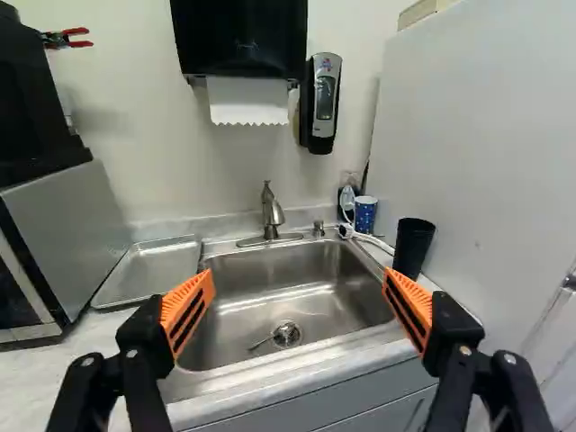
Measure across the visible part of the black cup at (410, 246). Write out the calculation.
Real size ~ 8.2 cm
Edges: (396, 242), (426, 252)
Apparent size = sqrt((426 - 396)**2 + (252 - 242)**2) = 32 px
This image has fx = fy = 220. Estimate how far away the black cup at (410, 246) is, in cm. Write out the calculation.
Distance from the camera = focal length * real size / apparent size = 220 * 8.2 / 32 = 56.4 cm
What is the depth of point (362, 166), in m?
0.93
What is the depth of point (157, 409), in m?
0.08
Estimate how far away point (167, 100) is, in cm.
65.6
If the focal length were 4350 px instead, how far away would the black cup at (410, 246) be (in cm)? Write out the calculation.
Distance from the camera = focal length * real size / apparent size = 4350 * 8.2 / 32 = 1114.7 cm
